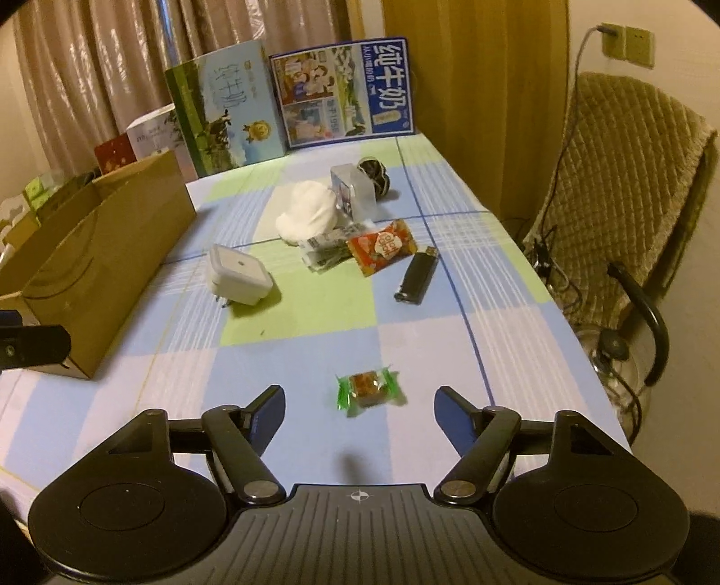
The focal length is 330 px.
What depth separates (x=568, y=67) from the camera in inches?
23.16

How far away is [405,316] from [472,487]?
234 mm

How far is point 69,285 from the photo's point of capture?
0.819ft

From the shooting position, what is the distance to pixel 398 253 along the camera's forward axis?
0.35 metres

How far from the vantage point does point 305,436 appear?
22.0 centimetres

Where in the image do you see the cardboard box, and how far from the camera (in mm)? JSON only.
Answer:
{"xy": [113, 243], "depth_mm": 316}

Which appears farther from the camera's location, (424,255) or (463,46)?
(463,46)

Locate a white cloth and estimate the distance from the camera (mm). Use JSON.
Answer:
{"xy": [311, 212], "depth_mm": 385}

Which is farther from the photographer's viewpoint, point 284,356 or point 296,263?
point 296,263

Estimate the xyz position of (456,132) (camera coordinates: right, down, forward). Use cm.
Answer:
(24.4, -45.1, 73.7)

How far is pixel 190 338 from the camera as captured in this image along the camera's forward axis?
30.4cm

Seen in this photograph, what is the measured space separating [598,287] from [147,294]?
2.867 feet

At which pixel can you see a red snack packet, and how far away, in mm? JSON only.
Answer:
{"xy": [383, 245], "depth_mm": 335}

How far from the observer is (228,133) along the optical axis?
58.9 cm

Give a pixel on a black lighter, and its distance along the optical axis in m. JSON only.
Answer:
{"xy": [416, 277], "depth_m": 0.312}

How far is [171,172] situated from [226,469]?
50.4 cm

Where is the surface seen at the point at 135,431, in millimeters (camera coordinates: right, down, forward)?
(-57, 31, 69)

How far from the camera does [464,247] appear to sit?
1.147 feet

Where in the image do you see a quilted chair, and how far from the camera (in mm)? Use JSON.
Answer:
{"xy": [630, 189], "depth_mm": 484}

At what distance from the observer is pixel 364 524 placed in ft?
0.16

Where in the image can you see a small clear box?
(351, 191)

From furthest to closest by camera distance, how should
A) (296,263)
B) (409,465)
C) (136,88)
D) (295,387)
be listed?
1. (136,88)
2. (296,263)
3. (295,387)
4. (409,465)

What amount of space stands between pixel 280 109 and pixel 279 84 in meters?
0.06
